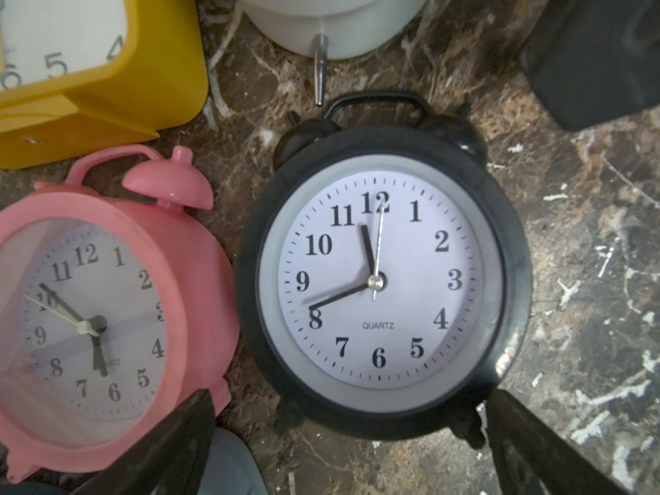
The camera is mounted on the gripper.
I'd like the distance from the camera to the surface at x=545, y=432. I need it in cm. -> Approximately 6.8 centimetres
How far is the surface at x=137, y=384 from where the picture was taken? I need it in cm. -> Approximately 12.8 centimetres
If you stretched a string from the surface at x=209, y=365 straight to the surface at x=137, y=384, how long would it be? I need it in cm. -> Approximately 3.4 centimetres
How far off is the surface at x=470, y=115 from whoever took this picture? I need it in cm. -> Approximately 12.4 centimetres
At what distance from the camera does the surface at x=510, y=34 appear? I need it in cm. -> Approximately 12.0 centimetres
What's the camera depth reading for the surface at x=209, y=365? I need it in cm. -> Approximately 12.2 centimetres
Is the camera more than 5.4 centimetres away from the surface at x=594, y=173? True or false? -> True
